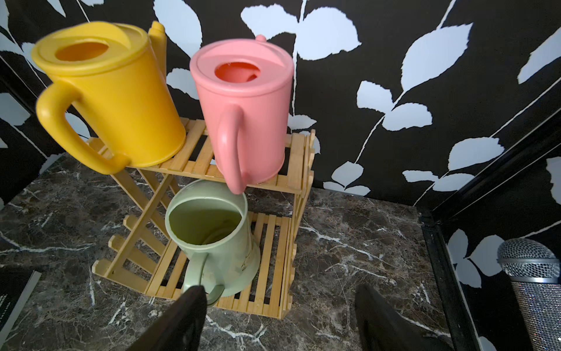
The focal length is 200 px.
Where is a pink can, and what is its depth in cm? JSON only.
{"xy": [242, 71], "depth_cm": 19.0}
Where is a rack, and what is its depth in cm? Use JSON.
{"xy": [149, 263], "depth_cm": 40.9}
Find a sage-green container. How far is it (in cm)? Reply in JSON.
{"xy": [223, 266], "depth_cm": 30.4}
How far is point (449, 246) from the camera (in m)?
0.56
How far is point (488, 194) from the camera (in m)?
0.48
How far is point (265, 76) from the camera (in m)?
0.17
